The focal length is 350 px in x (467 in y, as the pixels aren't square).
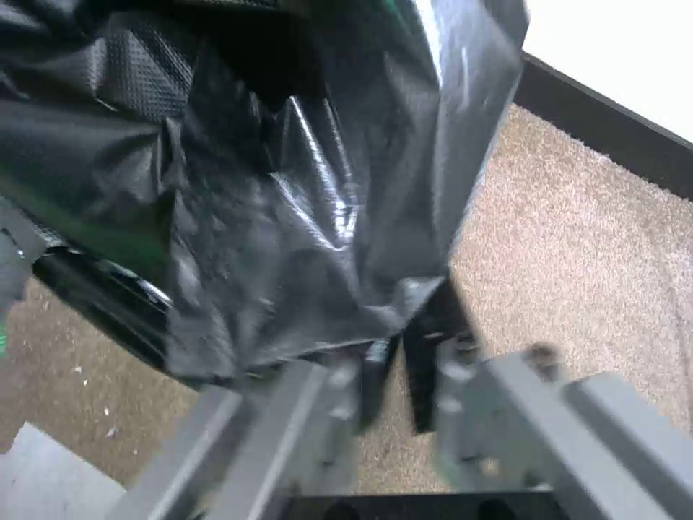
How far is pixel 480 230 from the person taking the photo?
1.298 feet

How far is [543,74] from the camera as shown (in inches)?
16.88

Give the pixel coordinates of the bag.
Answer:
(274,202)
